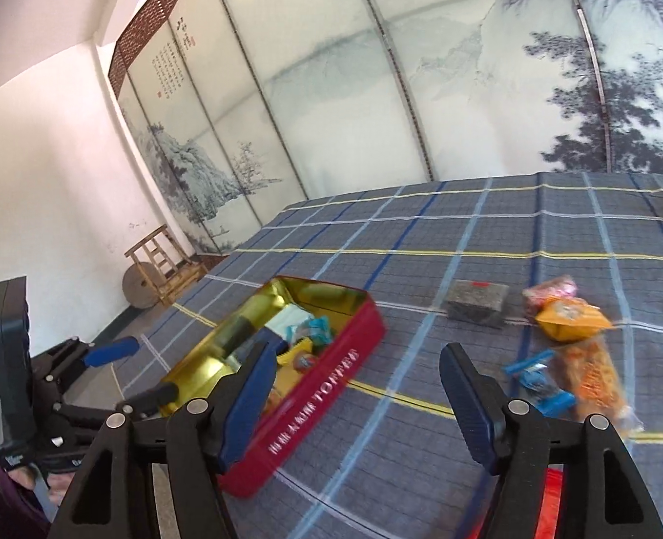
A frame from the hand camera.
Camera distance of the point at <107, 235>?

Estimated at 241.5 centimeters.

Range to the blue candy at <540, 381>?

Somewhere near 16.5 centimeters.

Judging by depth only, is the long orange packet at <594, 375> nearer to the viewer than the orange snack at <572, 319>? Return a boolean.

True

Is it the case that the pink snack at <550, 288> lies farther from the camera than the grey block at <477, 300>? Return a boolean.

False

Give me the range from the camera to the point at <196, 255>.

The camera is 222.4 centimeters from the point at <196, 255>.

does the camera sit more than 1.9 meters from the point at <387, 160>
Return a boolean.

False

